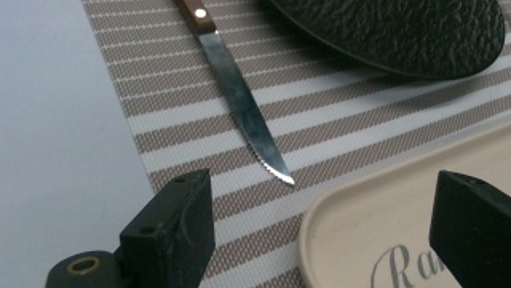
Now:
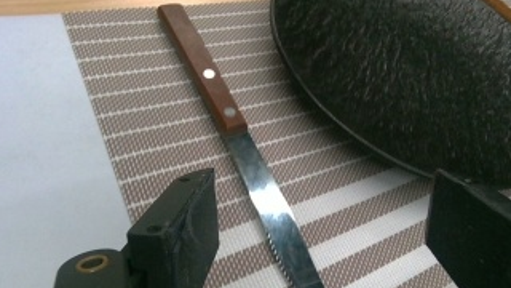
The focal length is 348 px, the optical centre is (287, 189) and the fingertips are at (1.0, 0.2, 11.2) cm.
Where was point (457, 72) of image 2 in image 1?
out of view
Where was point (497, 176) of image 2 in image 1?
[435, 73]
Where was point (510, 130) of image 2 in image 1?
[456, 43]
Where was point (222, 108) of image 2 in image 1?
[194, 10]
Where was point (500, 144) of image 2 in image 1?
[445, 52]
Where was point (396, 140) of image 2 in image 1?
[349, 43]
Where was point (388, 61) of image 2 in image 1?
out of view
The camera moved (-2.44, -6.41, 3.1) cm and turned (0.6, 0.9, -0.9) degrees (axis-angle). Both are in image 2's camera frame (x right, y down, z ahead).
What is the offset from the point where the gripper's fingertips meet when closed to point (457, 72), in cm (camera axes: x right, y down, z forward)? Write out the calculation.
In image 1: out of view, so can't triangulate
Depth ~ 25.0 cm
Right of the camera = (x - centre x) * depth / focal length = (457 - 287) * 25.0 / 348 = 12.2 cm
Down from the camera = (y - centre y) * depth / focal length = (72 - 189) * 25.0 / 348 = -8.4 cm
From the fingertips = (right, down, depth) - fingertips = (12.2, -8.4, 25.0) - (1.0, 0.2, 11.2) = (11.2, -8.6, 13.8) cm
Would closing now pinch that exact spot? no
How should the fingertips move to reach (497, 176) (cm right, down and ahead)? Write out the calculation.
In image 1: (435, 73)
Lens distortion: small
With the camera's turn undone = (435, 73) rotated by (-0.6, -0.9, 0.9) degrees = (430, 80)
Parallax in y = 80 - 176 = -96 px
Pixels from centre = 80 - 189 = -109 px
Depth = (focal length * move down - pixels from centre * move ahead) / parallax = (348 * (-6.41) - (-109) * 3.1) / (-96) = (-2230.68 - (-337.9)) / (-96) = -1892.78 / (-96) = 19.7 cm
Right of the camera = (x - centre x) * depth / focal length = (497 - 287) * 19.7 / 348 = 11.9 cm
Down from the camera = (y - centre y) * depth / focal length = (176 - 189) * 19.7 / 348 = -0.7 cm
From the fingertips = (right, down, depth) - fingertips = (11.9, -0.7, 19.7) - (1.0, 0.2, 11.2) = (10.9, -0.9, 8.5) cm
Would closing now pinch that exact spot? no
